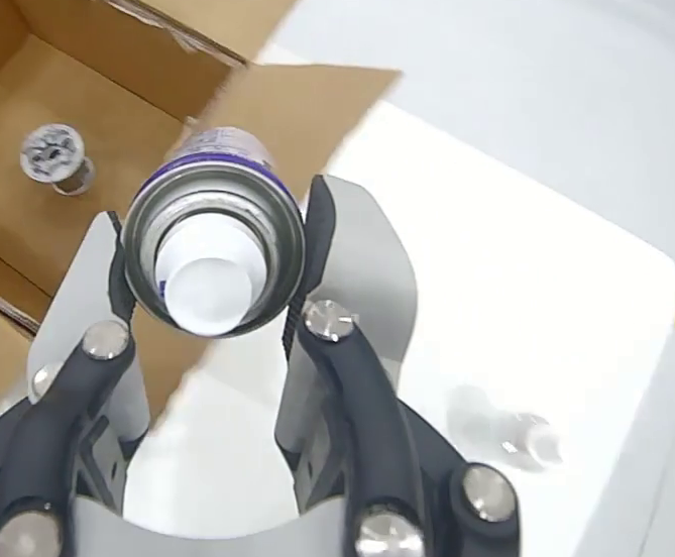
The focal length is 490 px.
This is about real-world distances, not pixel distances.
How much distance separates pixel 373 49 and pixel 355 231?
1.271m

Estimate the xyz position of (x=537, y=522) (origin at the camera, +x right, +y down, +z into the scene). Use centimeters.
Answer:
(15.5, 19.4, 46.0)

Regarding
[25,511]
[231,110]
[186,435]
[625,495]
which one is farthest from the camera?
[625,495]

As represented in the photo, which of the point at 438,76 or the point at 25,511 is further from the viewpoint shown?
the point at 438,76

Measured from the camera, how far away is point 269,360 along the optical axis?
44.7cm

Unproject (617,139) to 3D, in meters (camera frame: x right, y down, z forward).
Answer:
(0.674, -0.331, 1.273)

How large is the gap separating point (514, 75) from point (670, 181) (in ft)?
1.421

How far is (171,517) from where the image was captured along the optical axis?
1.367ft

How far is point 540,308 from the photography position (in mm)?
489

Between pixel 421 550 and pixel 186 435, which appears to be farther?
pixel 186 435

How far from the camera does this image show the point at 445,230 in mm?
486

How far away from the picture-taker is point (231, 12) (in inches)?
12.73

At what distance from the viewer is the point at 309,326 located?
8.2 centimetres

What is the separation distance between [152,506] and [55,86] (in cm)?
41.1

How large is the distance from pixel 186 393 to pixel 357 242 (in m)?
0.379

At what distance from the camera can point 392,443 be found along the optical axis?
3.02 inches

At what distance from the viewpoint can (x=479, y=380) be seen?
47.0cm
